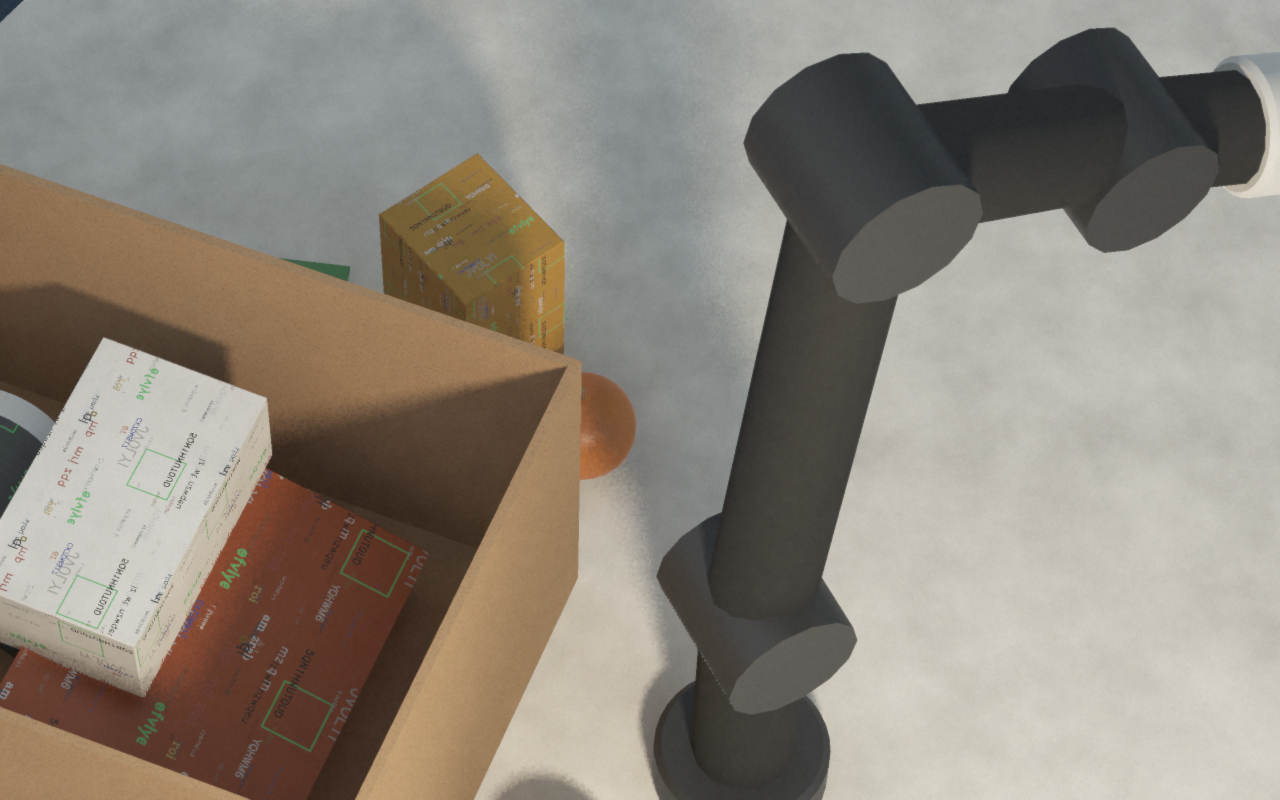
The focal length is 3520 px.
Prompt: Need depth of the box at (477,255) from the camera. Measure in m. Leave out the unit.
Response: 2.0

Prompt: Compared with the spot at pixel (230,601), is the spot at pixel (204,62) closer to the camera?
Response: no

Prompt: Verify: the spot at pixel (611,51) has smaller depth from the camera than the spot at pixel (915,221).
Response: no

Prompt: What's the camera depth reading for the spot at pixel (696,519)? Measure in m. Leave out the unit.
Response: 2.0

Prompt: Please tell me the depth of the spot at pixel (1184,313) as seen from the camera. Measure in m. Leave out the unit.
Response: 2.1

